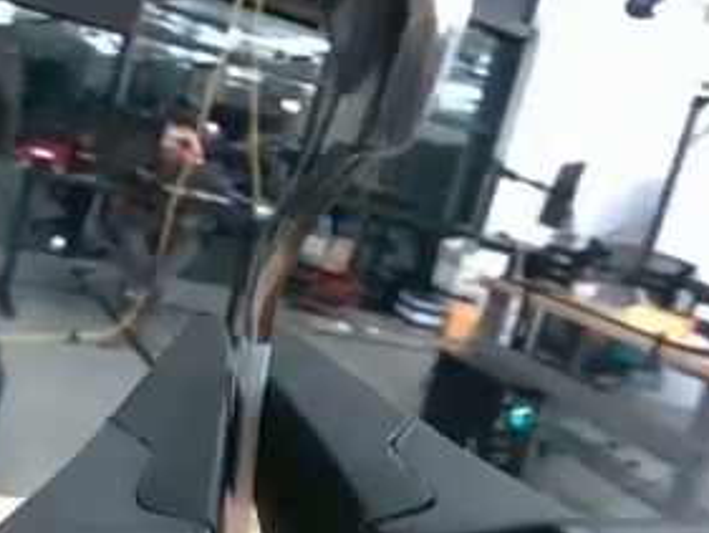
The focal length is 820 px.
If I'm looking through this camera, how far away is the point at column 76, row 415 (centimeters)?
The depth is 304.6 centimeters.
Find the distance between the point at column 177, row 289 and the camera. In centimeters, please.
Roughly 472.9 centimeters.
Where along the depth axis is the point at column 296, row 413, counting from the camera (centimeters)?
It's roughly 8.3 centimeters from the lens.
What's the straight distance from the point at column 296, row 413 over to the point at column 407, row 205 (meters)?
About 5.578 meters, straight-line.
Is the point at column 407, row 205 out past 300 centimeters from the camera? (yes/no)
yes
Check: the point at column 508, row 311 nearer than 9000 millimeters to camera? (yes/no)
yes
